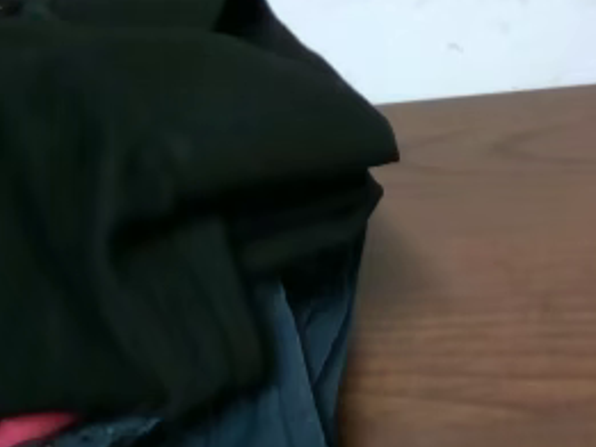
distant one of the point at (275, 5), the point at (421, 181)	The point at (275, 5)
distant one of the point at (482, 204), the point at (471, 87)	The point at (471, 87)
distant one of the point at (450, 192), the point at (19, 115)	The point at (450, 192)
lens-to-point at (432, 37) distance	22 inches
